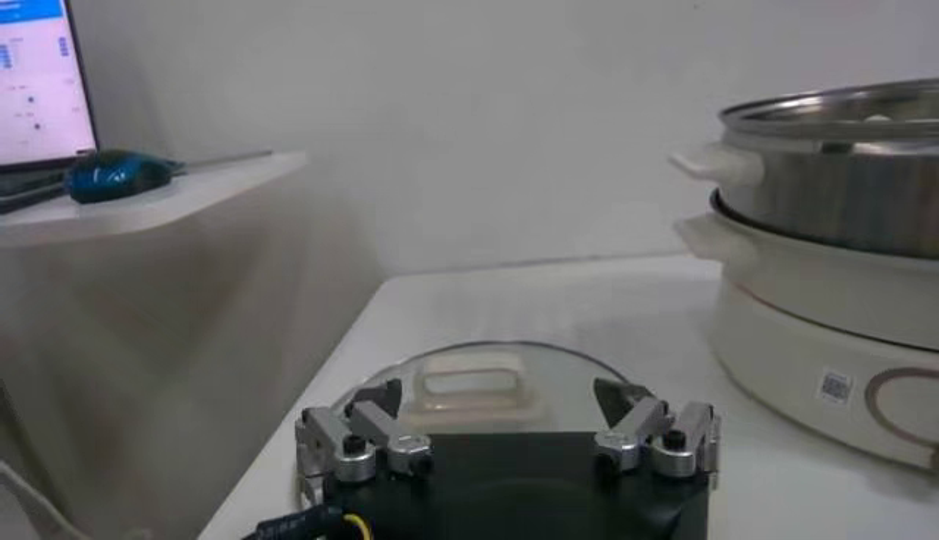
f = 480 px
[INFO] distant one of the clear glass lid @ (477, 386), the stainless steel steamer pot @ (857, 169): The clear glass lid.
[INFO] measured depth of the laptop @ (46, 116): 65.1 cm.
